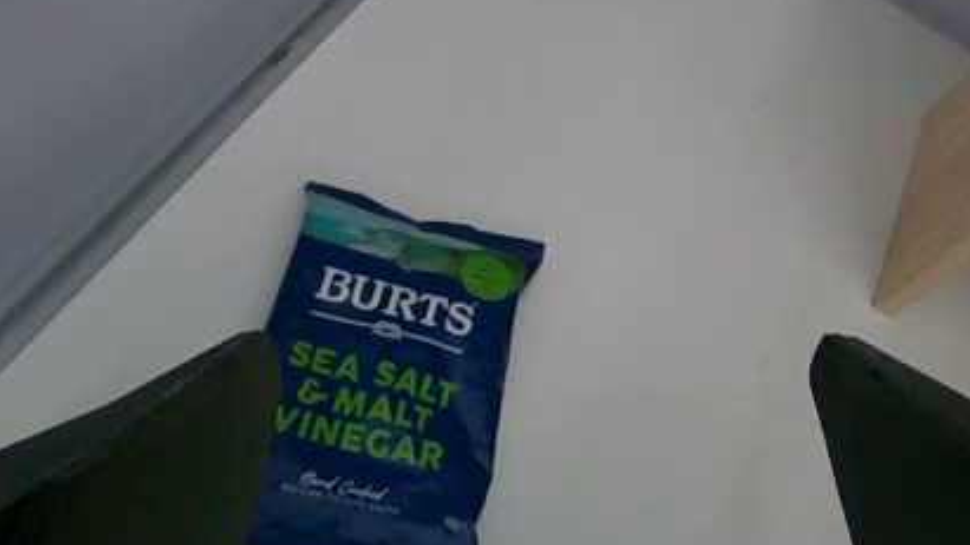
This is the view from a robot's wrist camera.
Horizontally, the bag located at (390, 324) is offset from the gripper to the left.
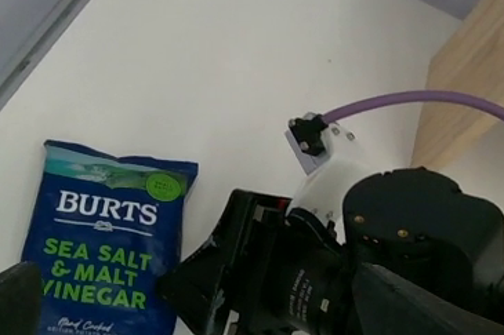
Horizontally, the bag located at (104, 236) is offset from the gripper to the left.
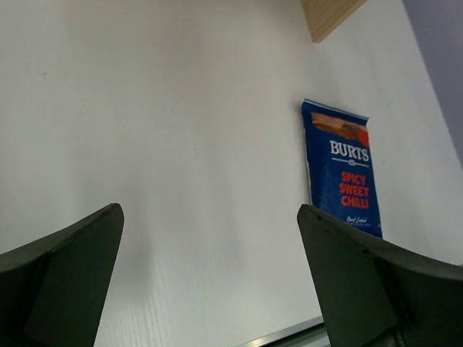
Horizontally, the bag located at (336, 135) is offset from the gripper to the right.
